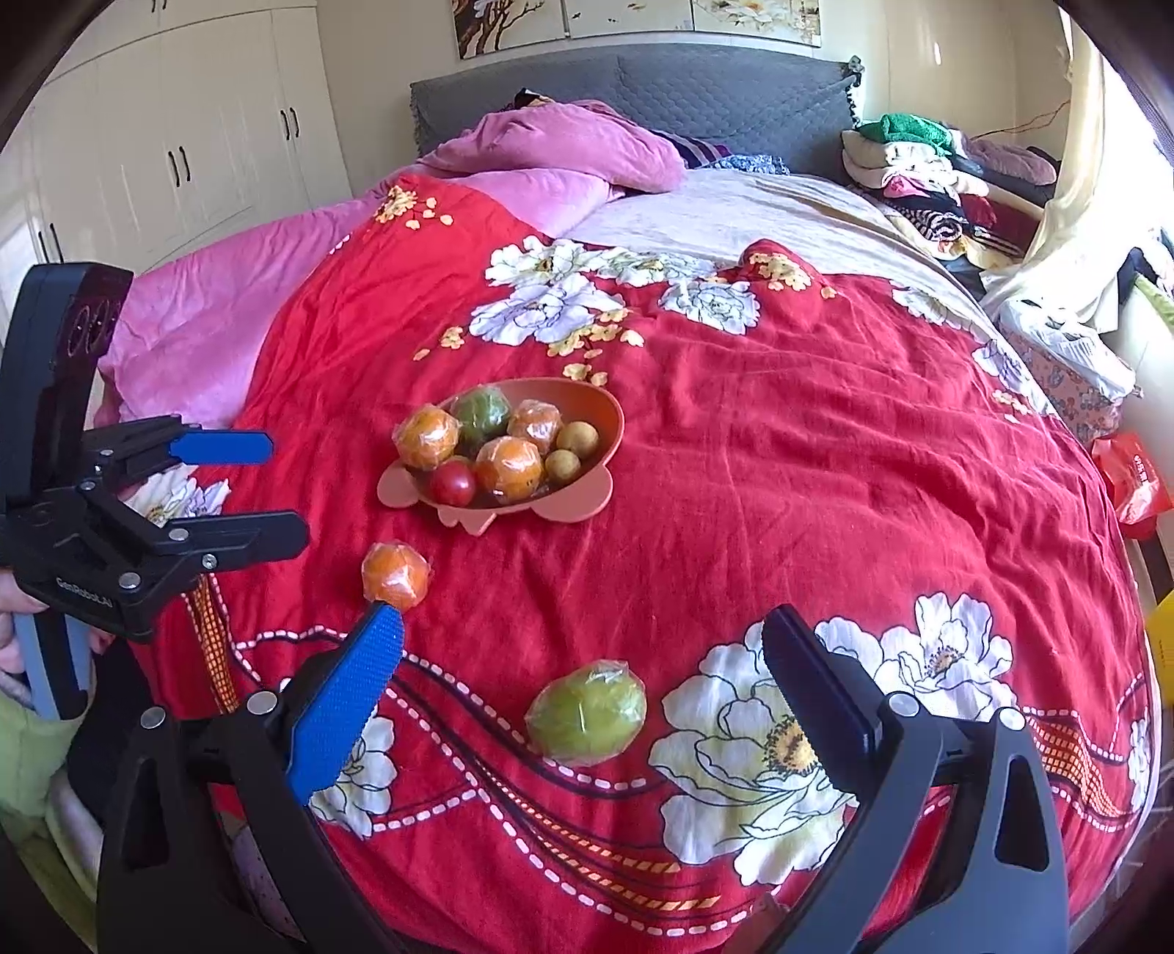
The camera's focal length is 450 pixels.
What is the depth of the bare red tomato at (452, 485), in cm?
27.2
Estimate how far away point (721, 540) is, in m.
0.220
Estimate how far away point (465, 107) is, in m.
1.522
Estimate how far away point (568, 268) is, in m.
0.535
